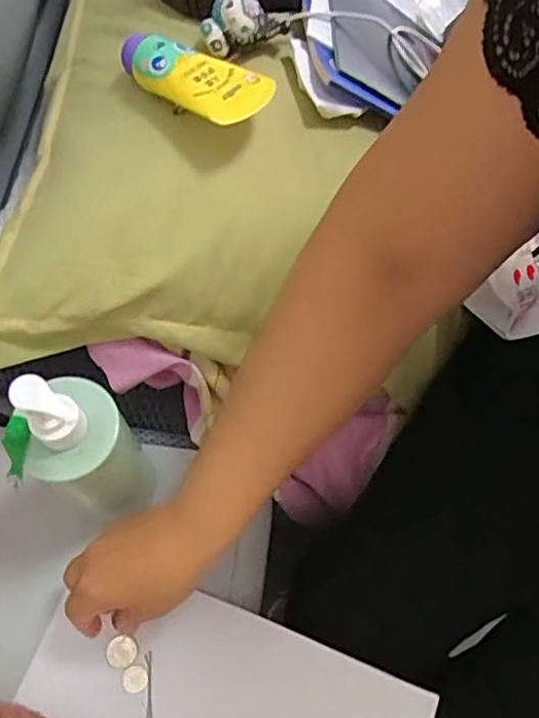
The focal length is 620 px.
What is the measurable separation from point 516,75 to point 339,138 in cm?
23.3

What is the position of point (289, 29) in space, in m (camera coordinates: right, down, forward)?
(0.014, -0.236, 0.468)

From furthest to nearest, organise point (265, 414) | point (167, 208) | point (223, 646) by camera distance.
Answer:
1. point (223, 646)
2. point (167, 208)
3. point (265, 414)

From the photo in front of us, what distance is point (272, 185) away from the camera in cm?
44.4

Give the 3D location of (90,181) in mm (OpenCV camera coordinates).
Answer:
(-125, -122, 444)

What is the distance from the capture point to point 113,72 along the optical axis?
0.475 meters

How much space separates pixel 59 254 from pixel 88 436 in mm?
130

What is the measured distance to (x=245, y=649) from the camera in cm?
47.0

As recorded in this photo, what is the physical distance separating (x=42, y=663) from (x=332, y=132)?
44.9 cm

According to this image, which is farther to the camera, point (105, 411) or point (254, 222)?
point (254, 222)

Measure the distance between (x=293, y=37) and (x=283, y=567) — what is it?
41.3 centimetres

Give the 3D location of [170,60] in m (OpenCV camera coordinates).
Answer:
(-0.065, -0.195, 0.425)

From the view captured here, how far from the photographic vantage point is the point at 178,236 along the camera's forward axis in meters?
0.426

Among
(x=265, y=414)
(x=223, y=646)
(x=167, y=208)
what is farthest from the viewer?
(x=223, y=646)

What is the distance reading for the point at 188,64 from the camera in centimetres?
42.5

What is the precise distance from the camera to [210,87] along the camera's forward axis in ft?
1.378

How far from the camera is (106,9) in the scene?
0.518 meters

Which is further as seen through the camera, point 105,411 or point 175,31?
point 175,31

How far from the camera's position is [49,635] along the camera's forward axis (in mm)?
462

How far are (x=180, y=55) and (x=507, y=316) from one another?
0.296 m

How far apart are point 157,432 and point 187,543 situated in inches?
6.94

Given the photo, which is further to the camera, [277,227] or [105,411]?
[277,227]

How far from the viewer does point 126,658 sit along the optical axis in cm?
45.6
